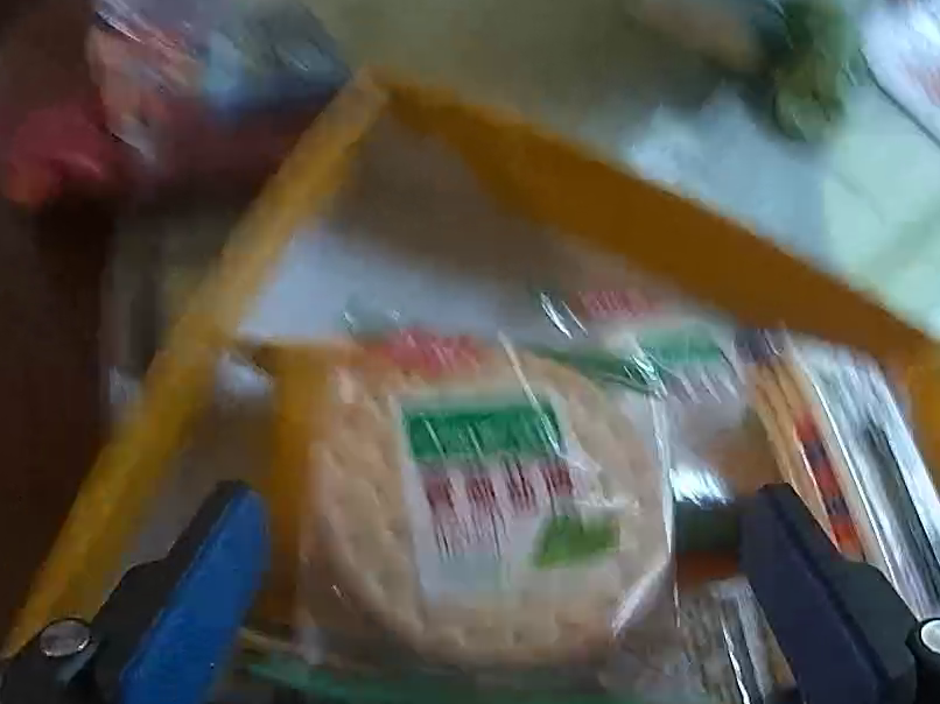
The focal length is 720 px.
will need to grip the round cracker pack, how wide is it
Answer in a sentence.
The breadth of the round cracker pack is about 0.069 m.
